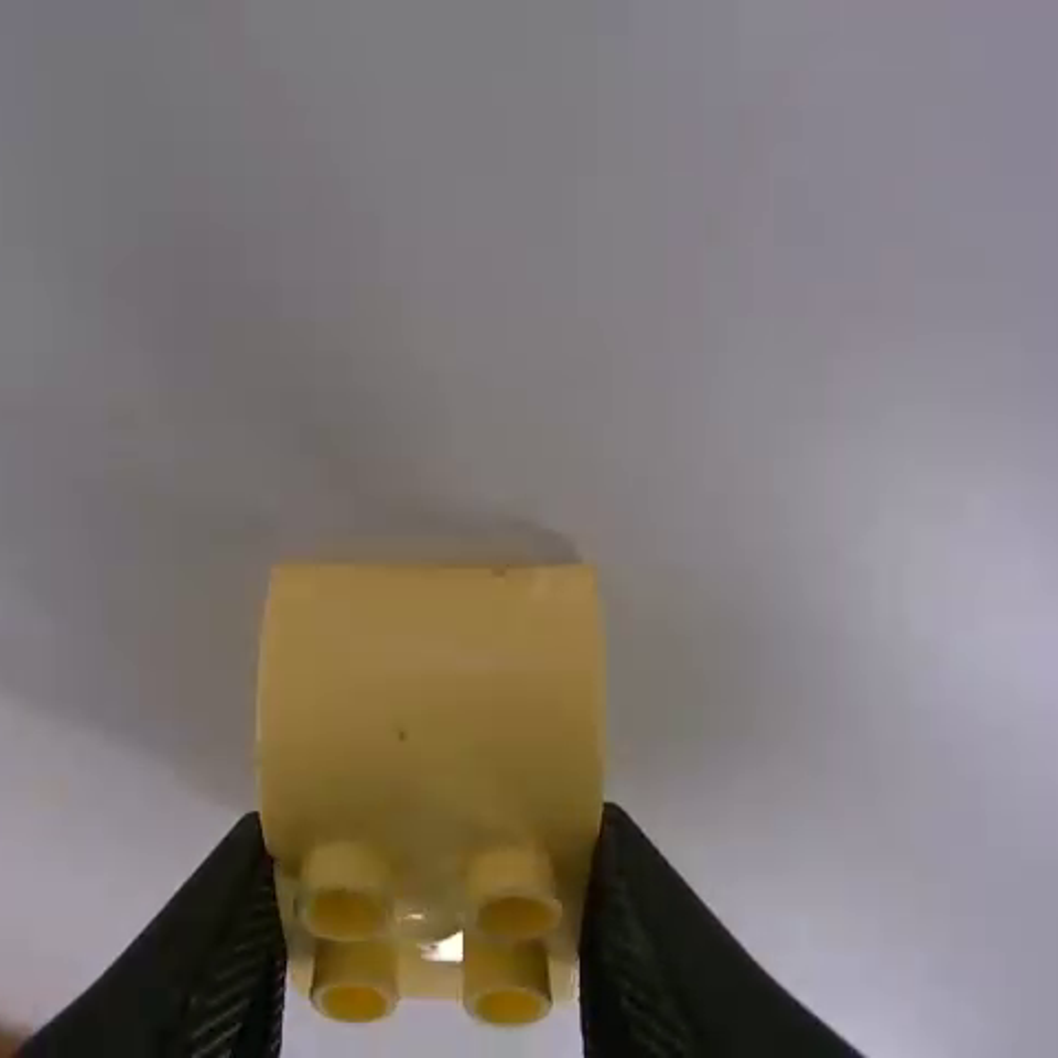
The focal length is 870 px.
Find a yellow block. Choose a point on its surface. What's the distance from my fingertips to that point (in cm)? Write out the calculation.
Where the fingertips would meet: pixel (430, 856), depth ≈ 9.5 cm
Yellow block: pixel (428, 748), depth ≈ 7.6 cm
Forward = object depth − fingertip depth = 7.6 − 9.5 = -1.9 cm
Right of the fingertips ≈ 0.0 cm
Down from the fingertips ≈ -1.6 cm
Straight-line distance = √(forward² + right² + down²) = √((-1.9)² + 0.0² + (-1.6)²) = 2.5 cm
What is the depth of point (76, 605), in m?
0.088
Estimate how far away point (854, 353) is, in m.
0.073
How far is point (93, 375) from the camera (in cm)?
7.4
